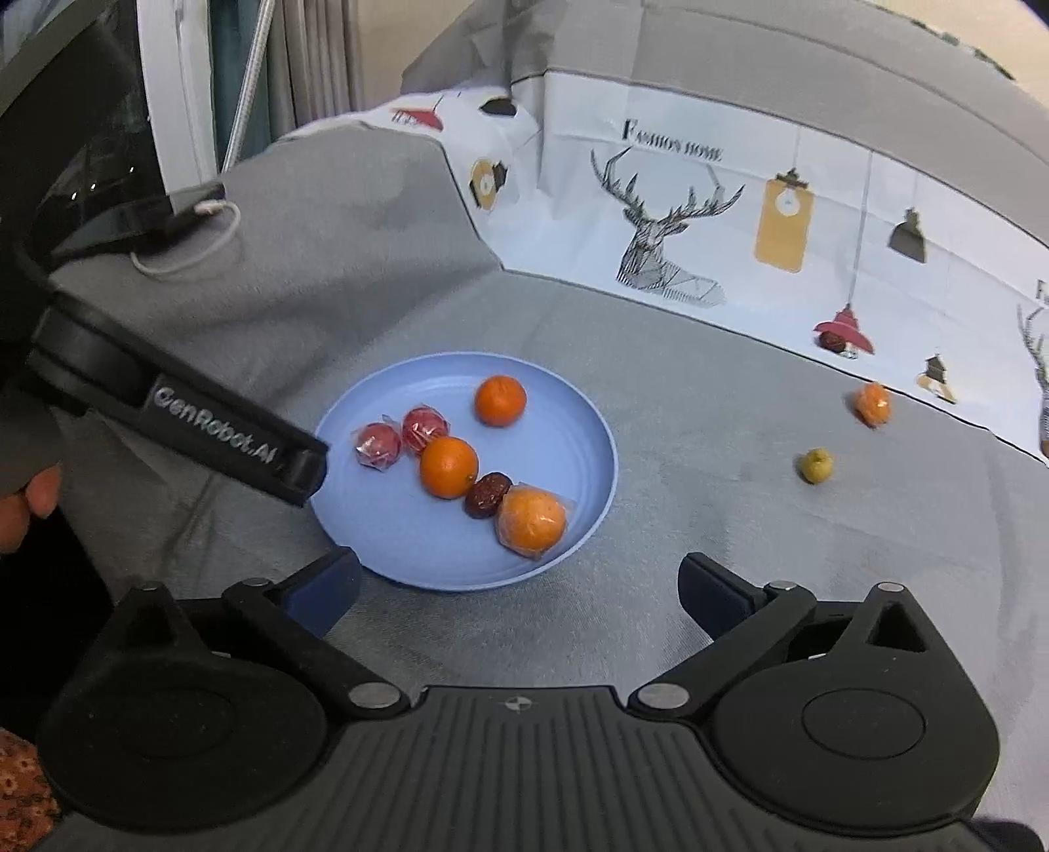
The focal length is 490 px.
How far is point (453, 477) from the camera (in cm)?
29.2
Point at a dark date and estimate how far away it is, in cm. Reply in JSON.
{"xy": [482, 501], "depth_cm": 29.2}
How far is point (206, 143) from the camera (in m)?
0.723
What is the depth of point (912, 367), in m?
0.441
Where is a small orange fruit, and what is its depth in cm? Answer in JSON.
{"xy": [450, 465], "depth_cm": 29.1}
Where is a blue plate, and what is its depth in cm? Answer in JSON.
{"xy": [420, 539], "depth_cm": 28.6}
